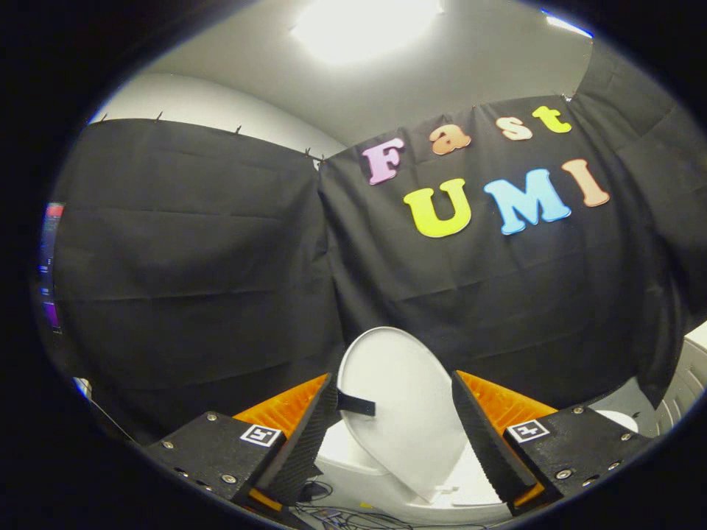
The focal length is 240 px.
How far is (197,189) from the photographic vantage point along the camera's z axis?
85.6cm

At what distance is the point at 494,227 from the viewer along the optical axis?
90.4cm

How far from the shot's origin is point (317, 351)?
107.4 centimetres

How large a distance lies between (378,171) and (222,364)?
1.293m

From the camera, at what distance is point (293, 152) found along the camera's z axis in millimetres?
1371

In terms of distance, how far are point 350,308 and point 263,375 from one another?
1.884ft

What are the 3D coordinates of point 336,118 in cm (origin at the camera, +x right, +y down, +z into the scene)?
(-22.3, -158.7, 188.9)

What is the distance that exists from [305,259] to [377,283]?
38.8 cm

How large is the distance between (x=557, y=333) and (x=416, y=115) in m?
2.256

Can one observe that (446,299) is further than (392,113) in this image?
No

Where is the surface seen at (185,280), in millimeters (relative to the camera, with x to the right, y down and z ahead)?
(-641, 55, 754)

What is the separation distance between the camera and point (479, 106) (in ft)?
3.146

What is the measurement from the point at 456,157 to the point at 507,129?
0.372m

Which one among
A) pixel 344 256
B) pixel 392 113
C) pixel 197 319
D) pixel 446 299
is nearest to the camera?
pixel 197 319

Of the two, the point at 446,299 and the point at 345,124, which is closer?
the point at 446,299

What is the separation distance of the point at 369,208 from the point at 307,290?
0.562 meters

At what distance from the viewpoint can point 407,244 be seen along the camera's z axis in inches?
43.24

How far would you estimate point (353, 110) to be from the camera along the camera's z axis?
70.18 inches

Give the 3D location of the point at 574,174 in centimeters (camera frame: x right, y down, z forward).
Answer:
(99.1, -51.8, 68.9)

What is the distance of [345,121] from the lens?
194.5 cm

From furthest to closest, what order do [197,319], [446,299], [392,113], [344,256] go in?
[392,113] > [344,256] > [446,299] > [197,319]

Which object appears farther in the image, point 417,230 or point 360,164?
point 360,164

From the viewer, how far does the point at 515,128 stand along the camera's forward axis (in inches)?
33.50
